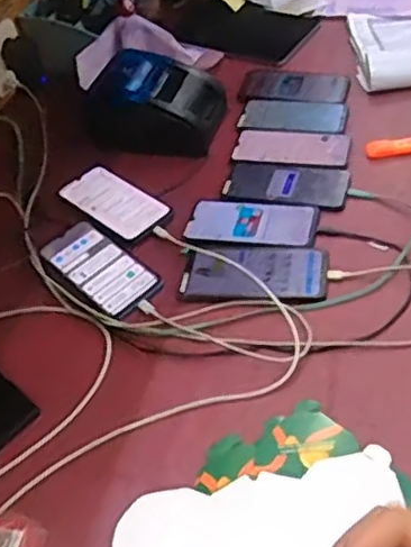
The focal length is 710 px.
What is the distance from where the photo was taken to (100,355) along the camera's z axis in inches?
31.93

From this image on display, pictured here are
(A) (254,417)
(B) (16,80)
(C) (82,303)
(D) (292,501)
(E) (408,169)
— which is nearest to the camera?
(D) (292,501)

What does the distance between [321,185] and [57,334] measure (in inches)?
14.84

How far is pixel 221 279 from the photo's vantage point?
0.83 metres

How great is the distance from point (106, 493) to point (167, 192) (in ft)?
1.36

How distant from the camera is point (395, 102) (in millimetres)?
1044

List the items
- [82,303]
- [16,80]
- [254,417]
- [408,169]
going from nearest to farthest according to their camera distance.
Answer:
[254,417], [82,303], [408,169], [16,80]

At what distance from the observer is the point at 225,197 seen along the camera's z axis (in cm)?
94.9

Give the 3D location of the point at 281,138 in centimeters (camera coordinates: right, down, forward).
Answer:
(11.0, -19.7, 101.6)

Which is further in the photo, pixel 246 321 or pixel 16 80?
pixel 16 80

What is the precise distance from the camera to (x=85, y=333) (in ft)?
2.72

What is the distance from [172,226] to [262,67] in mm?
383

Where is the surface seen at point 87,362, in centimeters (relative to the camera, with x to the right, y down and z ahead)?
(-12.7, 9.4, 80.5)

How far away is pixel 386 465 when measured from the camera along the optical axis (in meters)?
0.65

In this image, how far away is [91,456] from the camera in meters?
0.72

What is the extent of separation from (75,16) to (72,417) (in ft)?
2.42

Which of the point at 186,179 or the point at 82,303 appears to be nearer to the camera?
the point at 82,303

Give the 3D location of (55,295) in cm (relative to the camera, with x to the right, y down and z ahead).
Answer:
(-17.3, 2.4, 86.1)

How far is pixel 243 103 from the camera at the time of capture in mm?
1108

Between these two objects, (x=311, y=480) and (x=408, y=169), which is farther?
(x=408, y=169)

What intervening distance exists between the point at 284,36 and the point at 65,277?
2.184ft

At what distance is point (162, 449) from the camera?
0.72m

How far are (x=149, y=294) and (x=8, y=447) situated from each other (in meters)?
0.21
